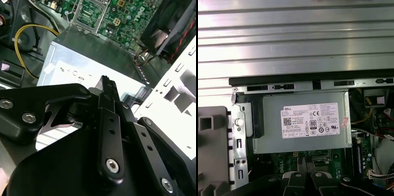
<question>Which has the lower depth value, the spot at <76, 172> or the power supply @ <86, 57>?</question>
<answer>the spot at <76, 172></answer>
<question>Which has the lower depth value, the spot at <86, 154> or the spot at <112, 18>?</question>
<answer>the spot at <86, 154></answer>
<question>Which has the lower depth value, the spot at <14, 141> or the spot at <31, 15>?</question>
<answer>the spot at <14, 141></answer>
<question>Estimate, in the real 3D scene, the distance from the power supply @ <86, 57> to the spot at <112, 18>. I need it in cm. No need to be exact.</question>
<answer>around 15 cm</answer>
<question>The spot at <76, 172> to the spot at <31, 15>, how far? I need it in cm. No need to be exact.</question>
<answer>around 33 cm</answer>
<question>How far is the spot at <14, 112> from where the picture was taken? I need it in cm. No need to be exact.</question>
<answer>around 7 cm</answer>
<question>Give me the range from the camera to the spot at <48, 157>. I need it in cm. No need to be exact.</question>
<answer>around 6 cm</answer>
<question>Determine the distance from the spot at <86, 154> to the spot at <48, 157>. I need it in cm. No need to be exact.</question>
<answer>around 2 cm</answer>
